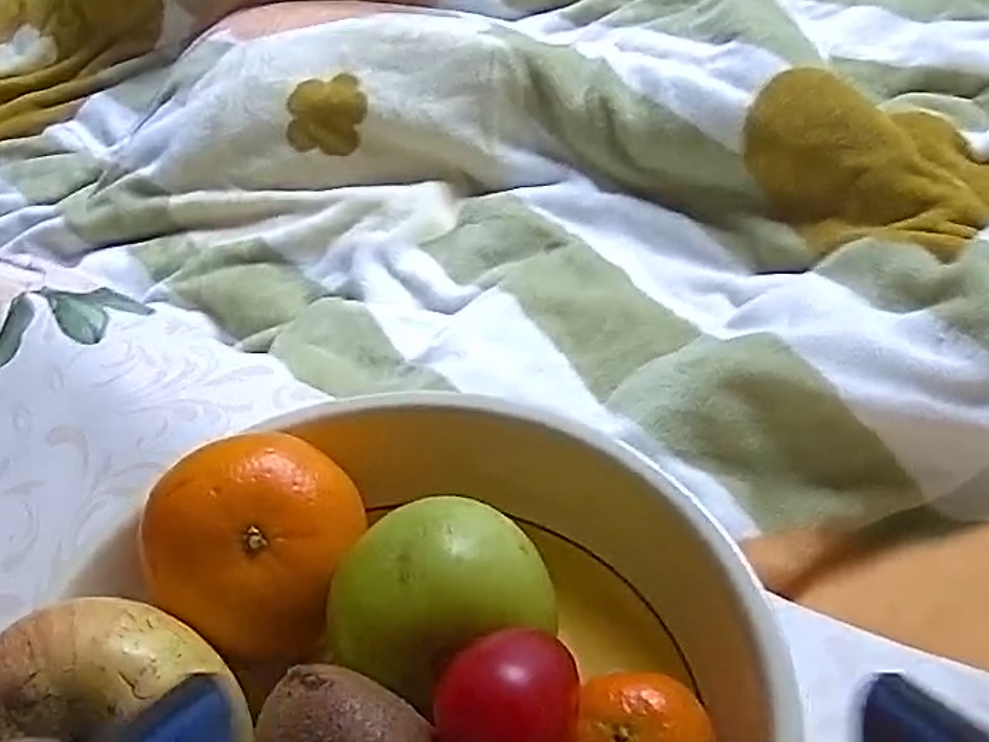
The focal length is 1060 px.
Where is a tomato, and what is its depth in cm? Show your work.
Position in the image: (504, 707)
Edges: (432, 707), (576, 707)
Size in the image = 576 − 432 = 144 px
Real size ≈ 2.8 cm
Depth = focal length × real size ÷ size in the image = 1060 × 2.8 ÷ 144 = 20.6 cm
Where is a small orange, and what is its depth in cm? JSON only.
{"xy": [243, 534], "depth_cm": 23.9}
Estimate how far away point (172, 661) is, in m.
0.210
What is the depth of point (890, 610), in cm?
40.3
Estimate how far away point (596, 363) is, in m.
0.548
